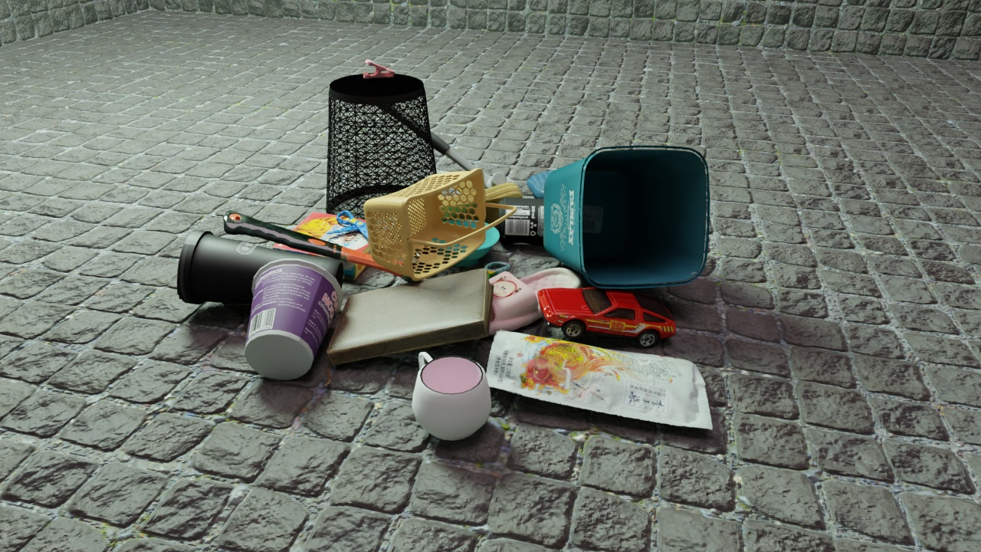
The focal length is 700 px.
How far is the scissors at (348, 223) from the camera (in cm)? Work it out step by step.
Edge pixels: (323, 235), (368, 234)
True size across the view ≈ 7.6 cm
Size in the image = sqrt((368 - 323)^2 + (235 - 234)^2) = 45 px
Distance = focal length * true size / size in the image = 700 * 7.6 / 45 = 118.2 cm
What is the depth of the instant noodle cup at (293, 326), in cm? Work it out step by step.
Edge pixels: (293, 258), (293, 380)
True size across the view ≈ 15.8 cm
Size in the image = 380 - 258 = 122 px
Distance = focal length * true size / size in the image = 700 * 15.8 / 122 = 90.7 cm
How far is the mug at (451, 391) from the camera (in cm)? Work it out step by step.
Edge pixels: (451, 356), (451, 441)
True size across the view ≈ 9.8 cm
Size in the image = 441 - 356 = 85 px
Distance = focal length * true size / size in the image = 700 * 9.8 / 85 = 80.7 cm
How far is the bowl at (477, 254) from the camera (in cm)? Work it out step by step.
Edge pixels: (498, 229), (461, 267)
True size across the view ≈ 8.8 cm
Size in the image = sqrt((498 - 461)^2 + (267 - 229)^2) = 53 px
Distance = focal length * true size / size in the image = 700 * 8.8 / 53 = 116.2 cm
